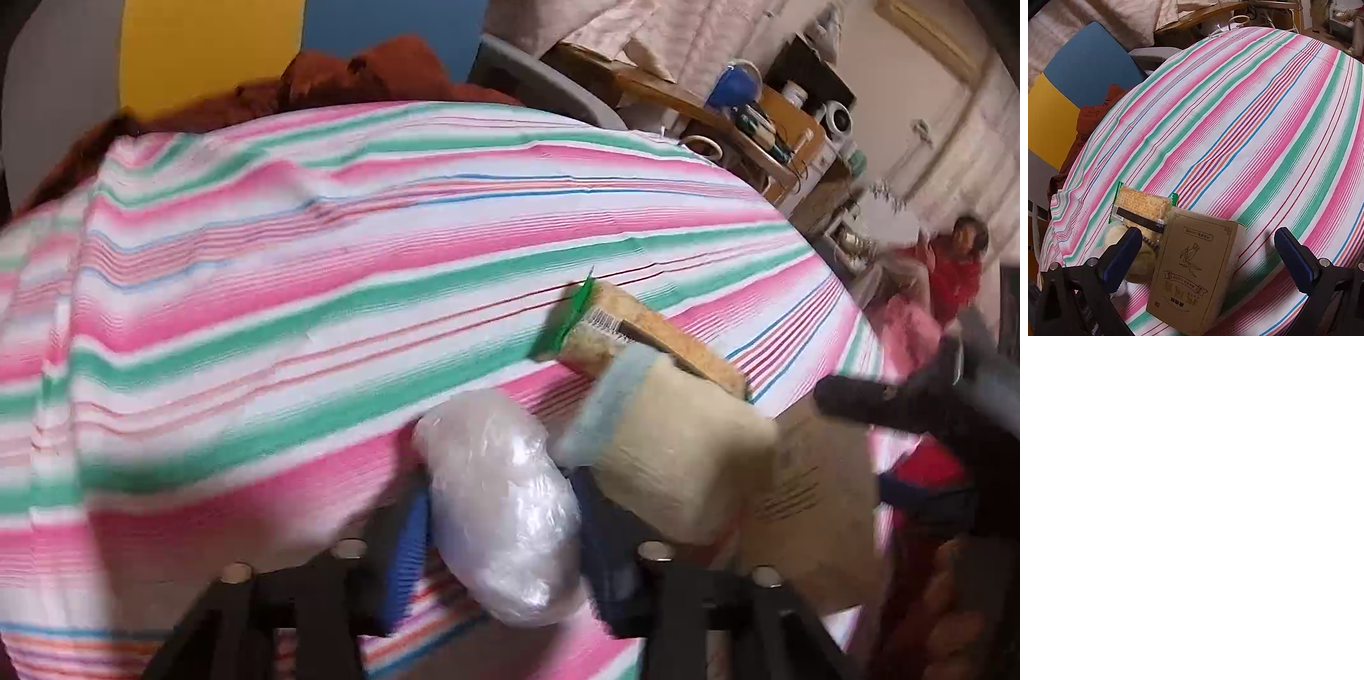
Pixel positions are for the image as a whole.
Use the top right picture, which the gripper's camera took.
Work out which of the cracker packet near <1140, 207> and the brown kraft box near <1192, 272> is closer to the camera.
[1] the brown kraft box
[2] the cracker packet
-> [1] the brown kraft box
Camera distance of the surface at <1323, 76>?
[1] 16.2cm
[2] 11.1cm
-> [1] 16.2cm
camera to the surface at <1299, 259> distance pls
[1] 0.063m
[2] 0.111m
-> [1] 0.063m
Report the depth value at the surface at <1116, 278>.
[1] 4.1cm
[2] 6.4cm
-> [2] 6.4cm
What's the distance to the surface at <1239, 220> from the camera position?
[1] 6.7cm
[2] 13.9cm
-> [2] 13.9cm
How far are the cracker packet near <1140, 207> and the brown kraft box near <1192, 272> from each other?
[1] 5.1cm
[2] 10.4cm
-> [2] 10.4cm
